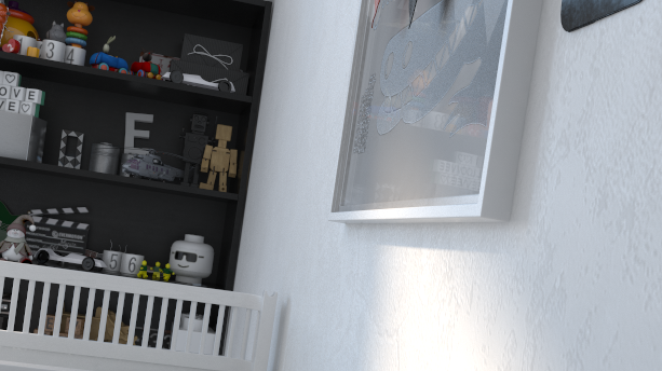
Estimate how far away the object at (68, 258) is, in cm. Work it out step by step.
Opposite edges: (31, 255), (105, 265)
Actual size ≈ 23.3 cm
Size in pixels = sqrt((105 - 31)^2 + (265 - 255)^2) = 75 px
Focal length ≈ 960 px
Distance from the camera = focal length * actual size / size in pixels = 960 * 23.3 / 75 = 298.2 cm
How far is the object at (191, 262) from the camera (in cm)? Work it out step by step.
Opposite edges: (192, 234), (192, 285)
Actual size ≈ 16.7 cm
Size in pixels = 285 - 234 = 51 px
Distance from the camera = focal length * actual size / size in pixels = 960 * 16.7 / 51 = 314.4 cm
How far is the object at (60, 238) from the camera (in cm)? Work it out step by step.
Opposite edges: (24, 235), (87, 235)
Actual size ≈ 20.7 cm
Size in pixels = 87 - 24 = 63 px
Distance from the camera = focal length * actual size / size in pixels = 960 * 20.7 / 63 = 315.4 cm
